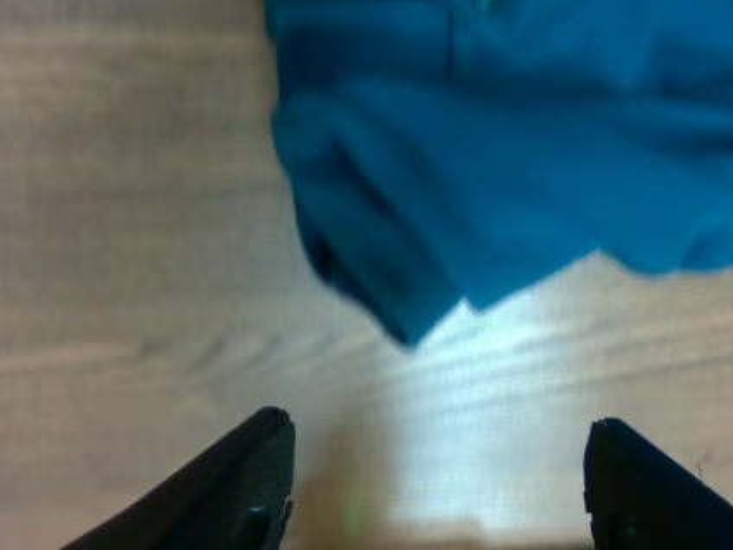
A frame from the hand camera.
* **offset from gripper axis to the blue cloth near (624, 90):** Right by 3.3 in, then up by 0.8 in.
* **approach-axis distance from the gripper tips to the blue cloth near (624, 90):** 7.5 in.
